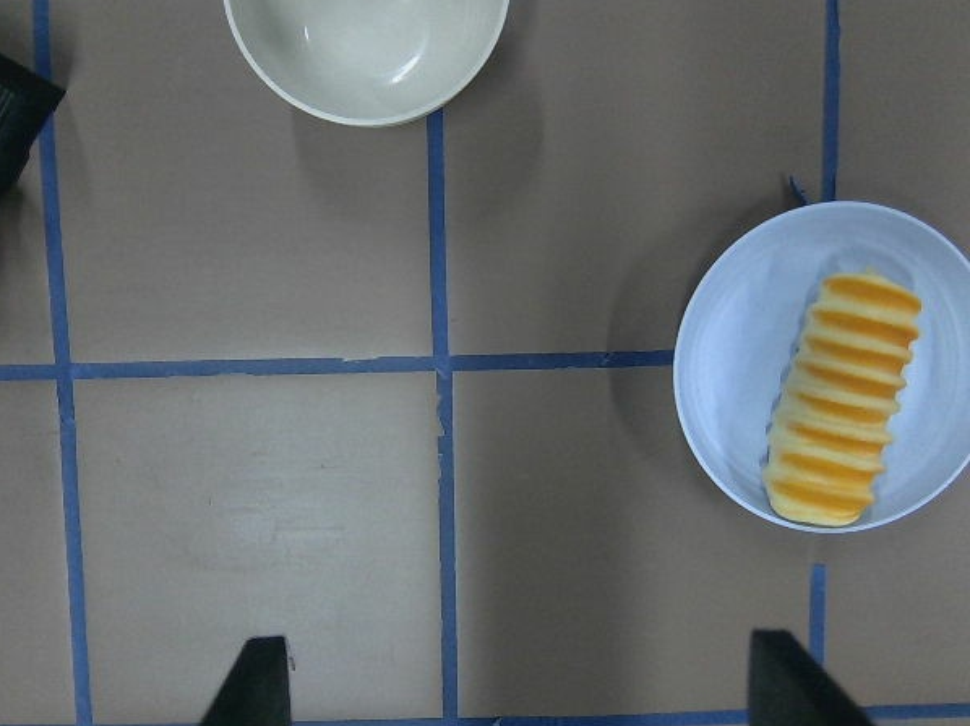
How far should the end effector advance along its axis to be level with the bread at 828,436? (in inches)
11.0 inches.
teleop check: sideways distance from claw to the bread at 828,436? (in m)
0.202 metres to the right.
